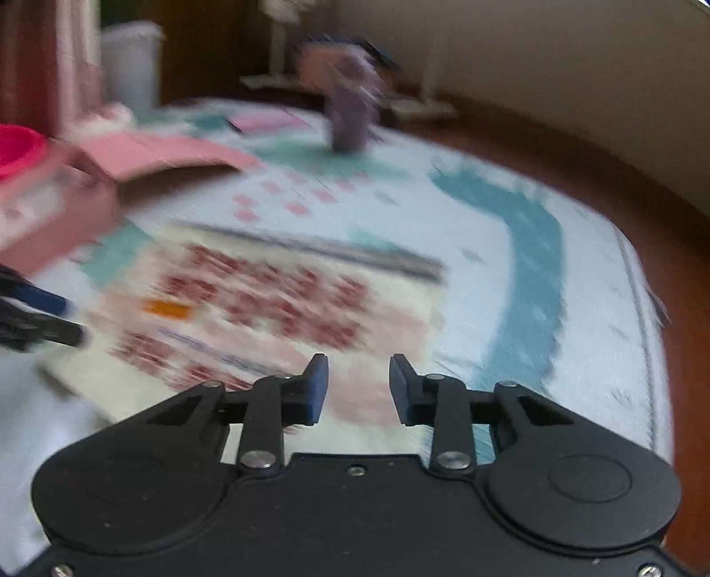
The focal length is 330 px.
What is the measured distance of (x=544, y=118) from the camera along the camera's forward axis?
1.046 meters

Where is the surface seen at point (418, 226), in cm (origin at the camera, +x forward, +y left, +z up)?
(40.6, -8.0, 7.6)

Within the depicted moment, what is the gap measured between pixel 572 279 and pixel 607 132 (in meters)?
1.106

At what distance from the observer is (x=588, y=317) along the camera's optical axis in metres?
0.295

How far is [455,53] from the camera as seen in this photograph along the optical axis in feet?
3.567

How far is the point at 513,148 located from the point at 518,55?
1.755 ft

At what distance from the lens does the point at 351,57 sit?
497 mm

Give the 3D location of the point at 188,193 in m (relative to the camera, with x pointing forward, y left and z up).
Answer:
(0.430, 0.245, 0.139)

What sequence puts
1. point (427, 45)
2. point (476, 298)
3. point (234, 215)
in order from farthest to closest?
point (427, 45)
point (234, 215)
point (476, 298)

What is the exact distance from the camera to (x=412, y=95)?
1.224 meters

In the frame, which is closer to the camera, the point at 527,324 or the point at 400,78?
the point at 527,324

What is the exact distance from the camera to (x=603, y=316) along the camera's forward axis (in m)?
0.298

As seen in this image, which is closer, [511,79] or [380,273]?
[380,273]

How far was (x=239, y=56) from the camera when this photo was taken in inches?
50.78

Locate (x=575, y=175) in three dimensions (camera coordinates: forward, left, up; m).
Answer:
(0.772, -0.650, 0.327)

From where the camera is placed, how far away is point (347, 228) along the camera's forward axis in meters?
0.387

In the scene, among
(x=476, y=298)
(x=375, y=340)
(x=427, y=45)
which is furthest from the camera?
(x=427, y=45)

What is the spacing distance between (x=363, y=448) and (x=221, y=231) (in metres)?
0.289

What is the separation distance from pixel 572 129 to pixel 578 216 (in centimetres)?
82.4

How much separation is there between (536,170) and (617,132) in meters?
0.679

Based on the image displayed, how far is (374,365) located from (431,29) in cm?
145.3

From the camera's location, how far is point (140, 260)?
30.8 cm

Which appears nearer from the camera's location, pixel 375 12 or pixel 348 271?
pixel 348 271
